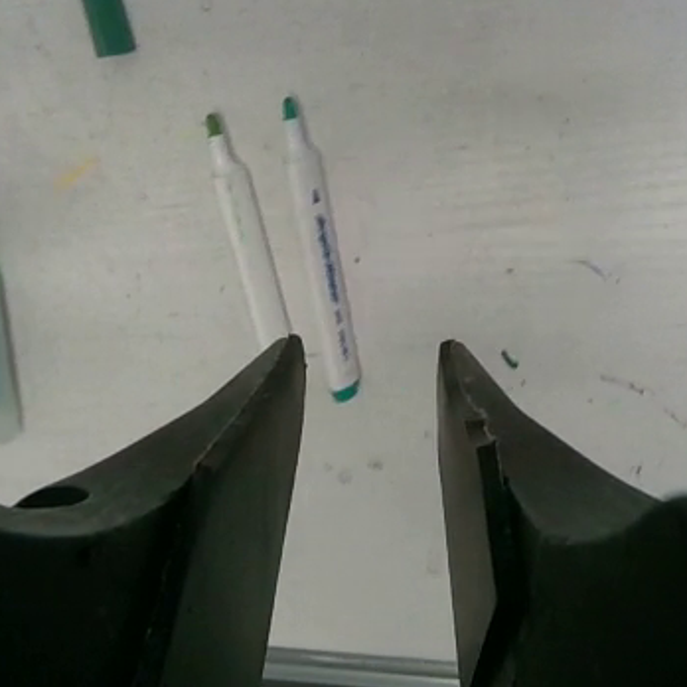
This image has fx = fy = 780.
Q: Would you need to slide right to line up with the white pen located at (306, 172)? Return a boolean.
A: false
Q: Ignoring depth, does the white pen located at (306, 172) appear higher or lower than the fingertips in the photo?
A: In the photo, the white pen located at (306, 172) appears higher than the fingertips.
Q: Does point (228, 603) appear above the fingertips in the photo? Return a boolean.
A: False.
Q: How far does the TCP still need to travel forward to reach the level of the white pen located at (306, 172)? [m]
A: About 0.111 metres along the axis.
